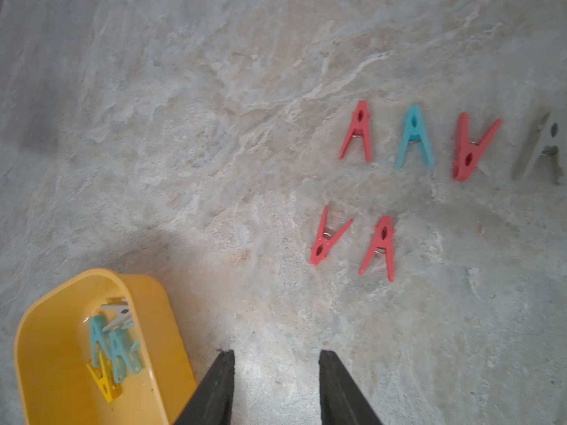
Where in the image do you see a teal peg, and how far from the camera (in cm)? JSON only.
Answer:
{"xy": [414, 136], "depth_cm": 22.9}

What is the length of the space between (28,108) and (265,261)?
0.475 meters

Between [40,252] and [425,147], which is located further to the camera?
[40,252]

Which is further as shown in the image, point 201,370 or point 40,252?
point 40,252

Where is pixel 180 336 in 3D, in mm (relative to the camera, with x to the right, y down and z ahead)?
(-114, 129, 254)

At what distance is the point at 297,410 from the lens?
0.743 ft

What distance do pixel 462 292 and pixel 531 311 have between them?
1.90 inches

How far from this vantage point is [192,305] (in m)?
0.267

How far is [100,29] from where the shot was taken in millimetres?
363

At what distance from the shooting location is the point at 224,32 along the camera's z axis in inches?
12.00

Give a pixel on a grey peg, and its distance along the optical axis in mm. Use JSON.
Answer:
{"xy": [543, 147], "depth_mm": 203}

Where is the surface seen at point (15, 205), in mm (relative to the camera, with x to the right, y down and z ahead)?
(-428, -10, 366)

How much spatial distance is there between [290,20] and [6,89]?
1.662 ft

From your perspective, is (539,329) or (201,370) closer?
(539,329)

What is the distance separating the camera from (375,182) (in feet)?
0.782

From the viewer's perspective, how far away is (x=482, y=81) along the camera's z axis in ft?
0.750

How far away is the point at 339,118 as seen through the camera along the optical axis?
255 mm

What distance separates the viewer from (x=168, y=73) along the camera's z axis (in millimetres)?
320

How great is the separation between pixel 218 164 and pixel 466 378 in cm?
30.8
